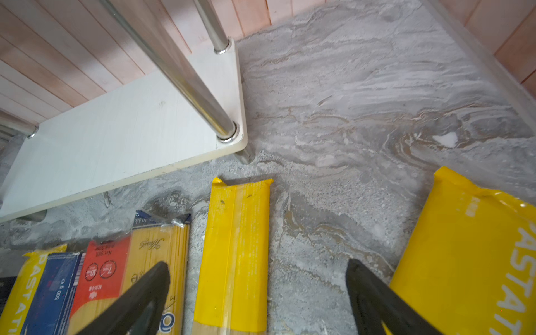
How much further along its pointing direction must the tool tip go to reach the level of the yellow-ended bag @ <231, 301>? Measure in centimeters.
5.3
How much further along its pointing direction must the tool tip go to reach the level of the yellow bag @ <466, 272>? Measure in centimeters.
3.2
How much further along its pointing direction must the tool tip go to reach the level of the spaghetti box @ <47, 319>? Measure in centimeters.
7.1
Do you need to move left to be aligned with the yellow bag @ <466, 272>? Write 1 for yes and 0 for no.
0
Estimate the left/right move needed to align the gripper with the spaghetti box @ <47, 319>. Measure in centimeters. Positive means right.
-26.5
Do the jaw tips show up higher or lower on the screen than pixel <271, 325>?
higher
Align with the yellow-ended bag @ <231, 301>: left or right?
left
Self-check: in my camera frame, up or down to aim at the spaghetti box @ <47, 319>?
down
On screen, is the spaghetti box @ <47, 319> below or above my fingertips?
below
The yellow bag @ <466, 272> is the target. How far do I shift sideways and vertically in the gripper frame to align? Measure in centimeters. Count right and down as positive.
16.7, 4.9
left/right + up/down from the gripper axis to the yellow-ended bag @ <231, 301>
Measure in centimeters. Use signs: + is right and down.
-2.2, 12.2
